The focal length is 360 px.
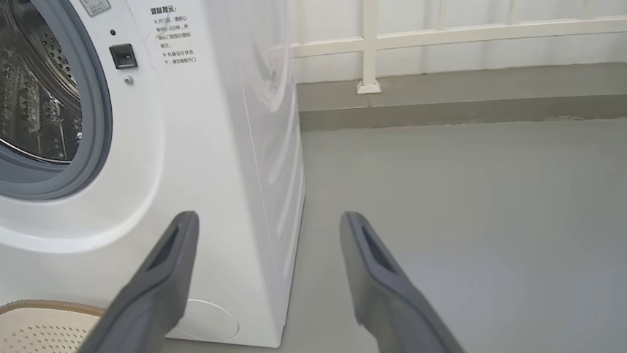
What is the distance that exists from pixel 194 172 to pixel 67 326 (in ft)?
1.17

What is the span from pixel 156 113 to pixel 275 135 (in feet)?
0.64

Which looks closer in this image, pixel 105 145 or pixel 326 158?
pixel 105 145

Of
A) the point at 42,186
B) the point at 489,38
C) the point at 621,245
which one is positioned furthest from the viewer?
the point at 489,38

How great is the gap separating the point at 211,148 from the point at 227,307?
0.25 m

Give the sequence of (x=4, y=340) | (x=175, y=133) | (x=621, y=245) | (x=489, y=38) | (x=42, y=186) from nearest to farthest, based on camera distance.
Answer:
(x=175, y=133) < (x=42, y=186) < (x=4, y=340) < (x=621, y=245) < (x=489, y=38)

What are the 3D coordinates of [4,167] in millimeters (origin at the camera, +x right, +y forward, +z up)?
(-413, 425, 10)

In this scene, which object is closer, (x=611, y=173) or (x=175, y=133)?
(x=175, y=133)

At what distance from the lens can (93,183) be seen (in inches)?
15.63

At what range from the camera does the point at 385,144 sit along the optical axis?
3.343 feet

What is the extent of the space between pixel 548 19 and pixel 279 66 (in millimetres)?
890

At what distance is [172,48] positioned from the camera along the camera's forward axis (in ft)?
0.92

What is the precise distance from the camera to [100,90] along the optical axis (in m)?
0.32

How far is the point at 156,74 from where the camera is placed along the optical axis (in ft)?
0.98

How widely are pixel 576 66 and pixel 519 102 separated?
0.982 ft

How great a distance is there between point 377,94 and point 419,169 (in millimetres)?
321

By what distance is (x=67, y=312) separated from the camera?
0.47 meters

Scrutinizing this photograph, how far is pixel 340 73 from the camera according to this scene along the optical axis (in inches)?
46.54

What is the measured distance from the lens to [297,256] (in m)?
0.70

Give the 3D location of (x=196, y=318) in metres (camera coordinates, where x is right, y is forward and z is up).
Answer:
(-0.164, 0.500, -0.201)

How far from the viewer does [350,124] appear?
1.09 meters

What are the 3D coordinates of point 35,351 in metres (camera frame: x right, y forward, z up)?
(-0.430, 0.506, -0.275)

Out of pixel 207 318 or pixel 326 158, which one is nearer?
pixel 207 318
